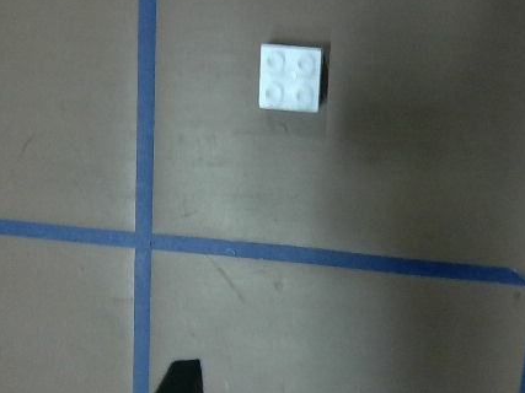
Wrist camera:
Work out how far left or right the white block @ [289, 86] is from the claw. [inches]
Left by 1.5 inches
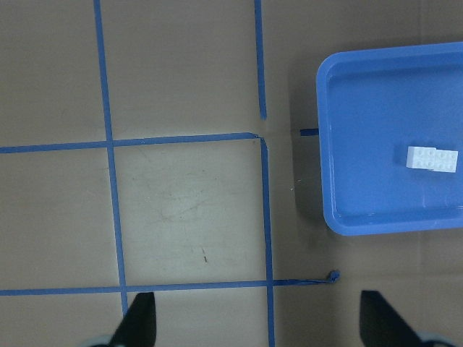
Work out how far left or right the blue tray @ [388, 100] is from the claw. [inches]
Right by 8.6 inches
